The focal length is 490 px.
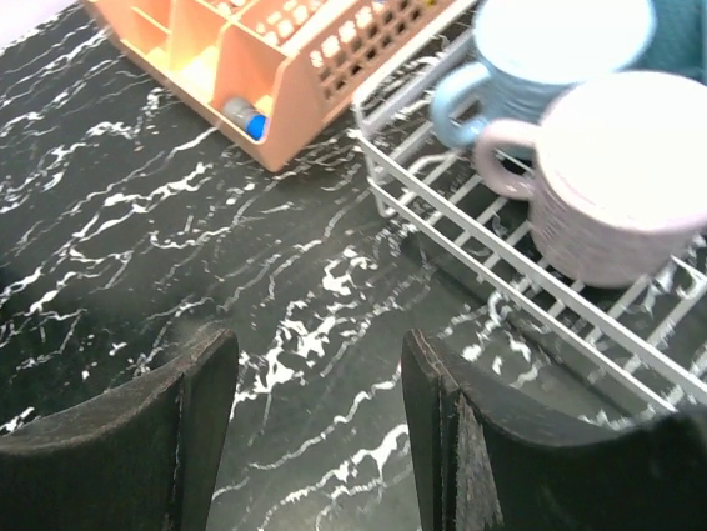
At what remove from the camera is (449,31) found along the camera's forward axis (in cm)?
49.7

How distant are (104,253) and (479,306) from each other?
0.349 meters

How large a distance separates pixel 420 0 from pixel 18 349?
494 millimetres

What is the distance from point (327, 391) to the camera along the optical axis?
1.194ft

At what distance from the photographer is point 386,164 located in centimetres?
31.1

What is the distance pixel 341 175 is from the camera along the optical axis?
1.467 feet

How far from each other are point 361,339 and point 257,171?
198 millimetres

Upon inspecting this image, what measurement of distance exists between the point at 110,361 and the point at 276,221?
0.611 ft

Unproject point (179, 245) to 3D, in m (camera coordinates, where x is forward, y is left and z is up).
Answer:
(0.451, 0.161, 0.018)

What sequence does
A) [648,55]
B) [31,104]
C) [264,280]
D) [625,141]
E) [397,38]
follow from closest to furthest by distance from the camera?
1. [625,141]
2. [648,55]
3. [264,280]
4. [397,38]
5. [31,104]

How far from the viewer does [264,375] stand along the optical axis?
379mm

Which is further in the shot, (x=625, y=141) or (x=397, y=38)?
(x=397, y=38)

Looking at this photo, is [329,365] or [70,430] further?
[329,365]

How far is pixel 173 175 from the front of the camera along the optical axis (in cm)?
48.9

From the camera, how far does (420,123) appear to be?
17.92 inches

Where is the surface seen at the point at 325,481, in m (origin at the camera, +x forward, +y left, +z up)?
(0.336, 0.020, -0.151)

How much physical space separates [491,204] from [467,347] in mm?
123

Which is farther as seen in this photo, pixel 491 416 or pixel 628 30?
pixel 628 30

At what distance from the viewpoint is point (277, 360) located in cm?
38.2

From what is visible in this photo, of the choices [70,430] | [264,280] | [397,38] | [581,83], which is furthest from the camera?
[397,38]

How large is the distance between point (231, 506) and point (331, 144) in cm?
31.8

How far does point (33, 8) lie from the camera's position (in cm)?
67.1

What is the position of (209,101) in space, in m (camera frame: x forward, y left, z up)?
(0.463, 0.136, 0.153)
